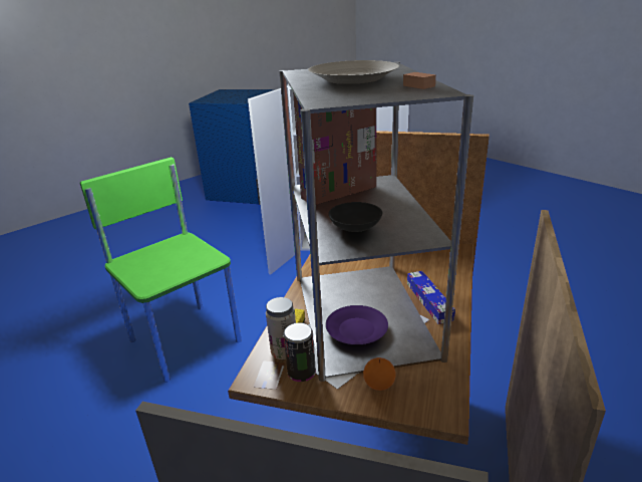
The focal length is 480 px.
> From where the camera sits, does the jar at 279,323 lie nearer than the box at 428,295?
yes
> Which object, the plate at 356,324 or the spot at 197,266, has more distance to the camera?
the spot at 197,266
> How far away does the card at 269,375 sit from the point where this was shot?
~1.13 m
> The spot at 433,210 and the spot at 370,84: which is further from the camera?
the spot at 433,210
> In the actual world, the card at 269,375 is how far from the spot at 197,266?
~1.10 m
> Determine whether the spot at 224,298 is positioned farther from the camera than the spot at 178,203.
yes
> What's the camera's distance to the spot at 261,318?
~2.53 m
